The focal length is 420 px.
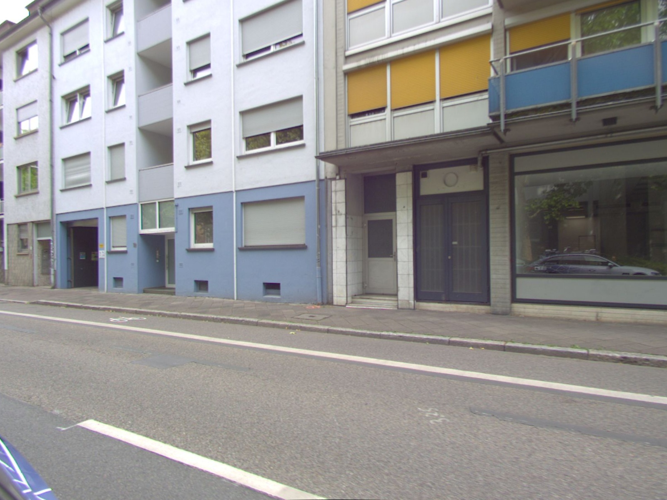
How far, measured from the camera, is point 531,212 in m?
11.3

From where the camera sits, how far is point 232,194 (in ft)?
42.7

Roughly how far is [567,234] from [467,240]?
19.8 meters

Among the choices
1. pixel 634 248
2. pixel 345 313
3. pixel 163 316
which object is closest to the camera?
pixel 345 313

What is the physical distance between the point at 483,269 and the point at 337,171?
4403mm

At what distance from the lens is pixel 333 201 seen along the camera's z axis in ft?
36.1

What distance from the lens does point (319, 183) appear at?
1116 centimetres

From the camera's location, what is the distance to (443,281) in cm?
958

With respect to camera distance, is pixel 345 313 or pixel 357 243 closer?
pixel 345 313

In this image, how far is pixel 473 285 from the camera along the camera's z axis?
30.2ft

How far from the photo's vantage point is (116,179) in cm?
1676

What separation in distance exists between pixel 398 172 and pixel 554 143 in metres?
3.83

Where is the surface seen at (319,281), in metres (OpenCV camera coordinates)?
(-0.37, 0.83, 11.13)

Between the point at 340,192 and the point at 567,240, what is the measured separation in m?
20.4

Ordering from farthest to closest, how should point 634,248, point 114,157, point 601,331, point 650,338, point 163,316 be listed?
point 634,248 > point 114,157 > point 163,316 > point 601,331 > point 650,338

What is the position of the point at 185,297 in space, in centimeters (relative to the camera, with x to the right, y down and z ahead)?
(-502, 157, 1422)

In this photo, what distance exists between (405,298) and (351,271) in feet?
5.74

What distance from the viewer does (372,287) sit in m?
11.4

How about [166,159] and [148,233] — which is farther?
[166,159]

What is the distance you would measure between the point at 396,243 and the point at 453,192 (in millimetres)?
2197

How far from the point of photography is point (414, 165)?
9.88 meters

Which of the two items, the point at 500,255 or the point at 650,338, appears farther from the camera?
the point at 500,255

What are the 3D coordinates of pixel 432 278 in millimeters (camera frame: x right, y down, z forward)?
(2321, 637, 9649)
